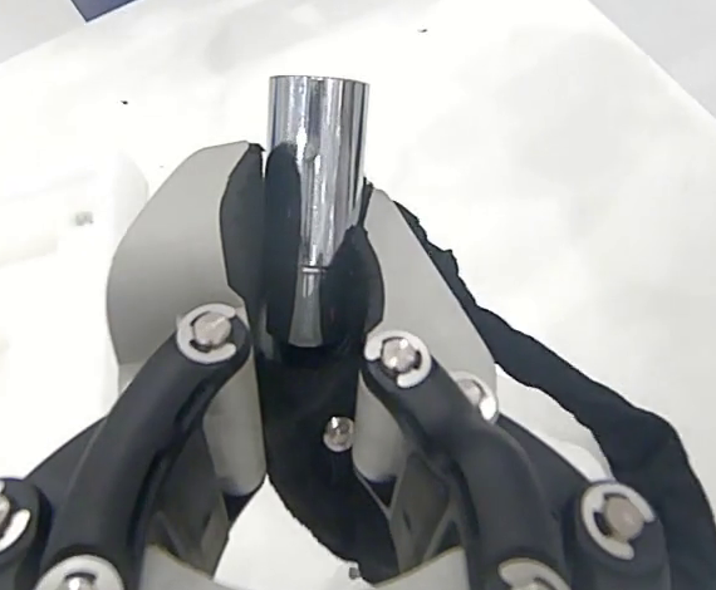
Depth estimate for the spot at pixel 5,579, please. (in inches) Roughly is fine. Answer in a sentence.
The estimated depth of the spot at pixel 5,579 from the camera is 3 inches.
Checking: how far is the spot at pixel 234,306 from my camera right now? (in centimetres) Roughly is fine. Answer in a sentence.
Along the camera's viewing axis, the spot at pixel 234,306 is 9 centimetres out.
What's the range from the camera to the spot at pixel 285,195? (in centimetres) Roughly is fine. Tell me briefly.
The spot at pixel 285,195 sits 11 centimetres from the camera.
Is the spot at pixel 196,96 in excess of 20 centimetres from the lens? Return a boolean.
True
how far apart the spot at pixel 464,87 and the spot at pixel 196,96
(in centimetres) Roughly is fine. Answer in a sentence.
A straight line from the spot at pixel 464,87 to the spot at pixel 196,96 would be 21 centimetres long.
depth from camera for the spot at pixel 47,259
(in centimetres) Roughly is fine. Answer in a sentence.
In this image, the depth of the spot at pixel 47,259 is roughly 38 centimetres.
